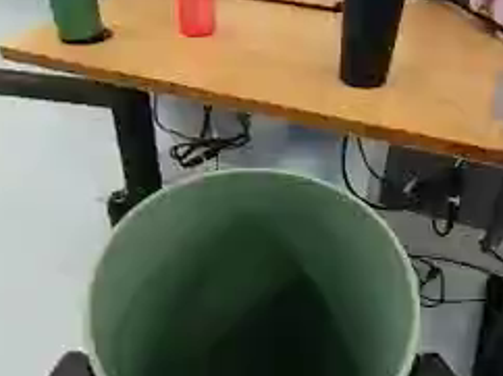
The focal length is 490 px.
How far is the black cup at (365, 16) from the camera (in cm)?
61.2
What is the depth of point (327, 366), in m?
0.177
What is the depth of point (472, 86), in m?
0.678
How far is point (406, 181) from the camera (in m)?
1.244
